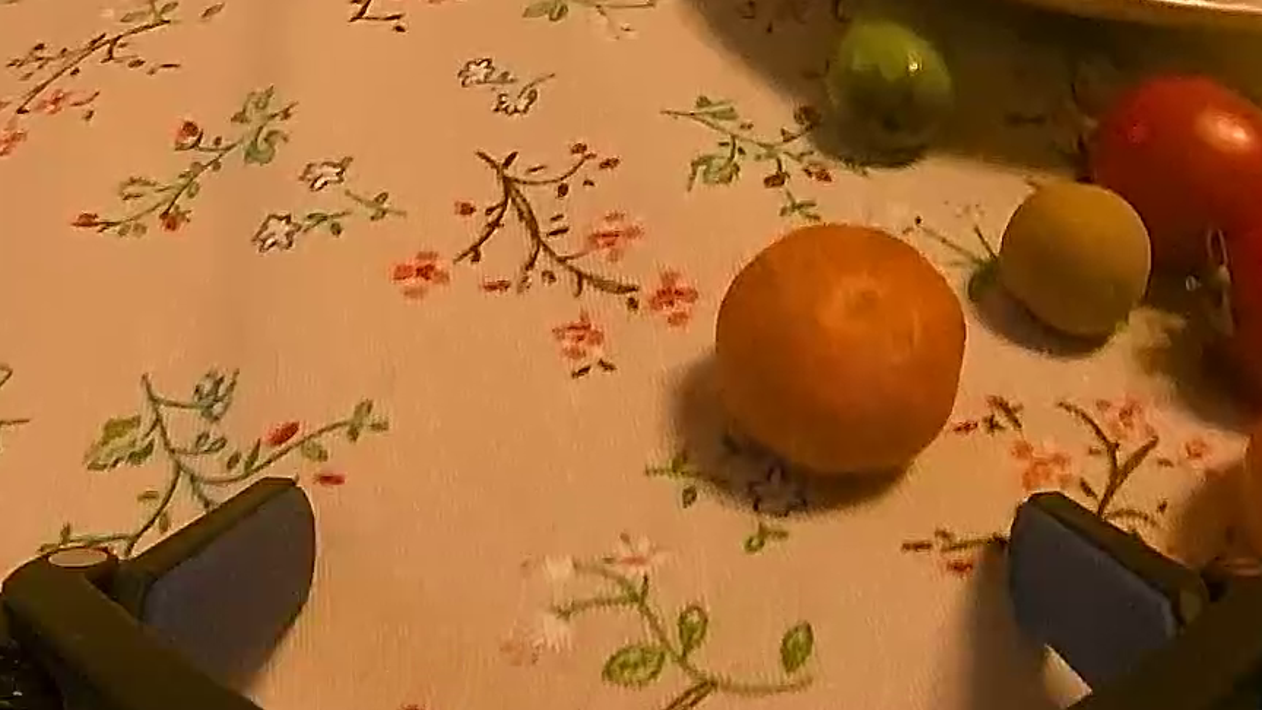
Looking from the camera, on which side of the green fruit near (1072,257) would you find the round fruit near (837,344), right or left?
left
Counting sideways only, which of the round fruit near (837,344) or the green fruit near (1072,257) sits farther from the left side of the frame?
the green fruit
